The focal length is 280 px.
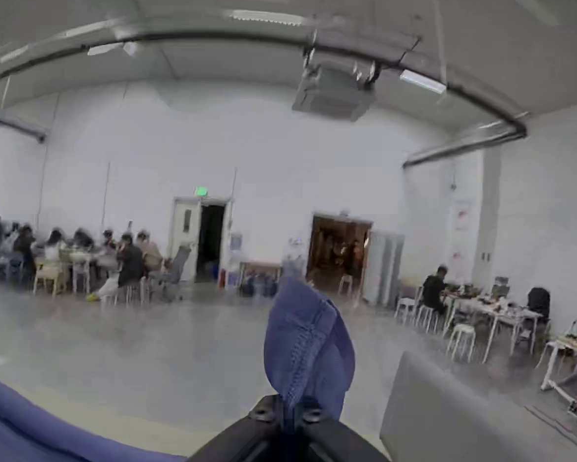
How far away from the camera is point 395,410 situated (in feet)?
3.323

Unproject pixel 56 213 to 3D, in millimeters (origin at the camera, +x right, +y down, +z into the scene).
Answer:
(-6665, -813, 6295)

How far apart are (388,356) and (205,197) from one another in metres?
5.504

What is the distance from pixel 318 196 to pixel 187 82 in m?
4.753

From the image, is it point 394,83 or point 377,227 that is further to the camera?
point 377,227

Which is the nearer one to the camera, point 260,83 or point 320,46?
point 320,46

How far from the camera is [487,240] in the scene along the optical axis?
252.91 inches

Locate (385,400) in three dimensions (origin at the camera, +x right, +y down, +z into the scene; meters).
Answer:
(0.995, 1.677, 2.348)

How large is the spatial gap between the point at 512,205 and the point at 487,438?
7765mm

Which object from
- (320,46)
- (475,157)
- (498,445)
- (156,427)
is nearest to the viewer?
(498,445)

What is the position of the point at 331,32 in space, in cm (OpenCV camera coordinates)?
(76.2, -366.2, 431.2)

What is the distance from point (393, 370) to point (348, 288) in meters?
4.785

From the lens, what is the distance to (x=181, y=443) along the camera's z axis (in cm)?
92.3

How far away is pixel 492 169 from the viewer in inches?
254.21

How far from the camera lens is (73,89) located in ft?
20.687

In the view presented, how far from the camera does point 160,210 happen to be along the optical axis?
6726 mm

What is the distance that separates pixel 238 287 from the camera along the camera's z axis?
6.530 meters

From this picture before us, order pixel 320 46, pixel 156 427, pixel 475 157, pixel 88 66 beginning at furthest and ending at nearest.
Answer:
pixel 475 157 → pixel 88 66 → pixel 320 46 → pixel 156 427

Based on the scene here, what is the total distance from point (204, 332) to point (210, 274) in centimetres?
355.1

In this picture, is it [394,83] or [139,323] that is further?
[394,83]

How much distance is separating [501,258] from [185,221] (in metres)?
8.389

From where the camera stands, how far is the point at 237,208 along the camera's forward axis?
22.867 ft

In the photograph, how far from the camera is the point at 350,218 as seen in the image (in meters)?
7.320
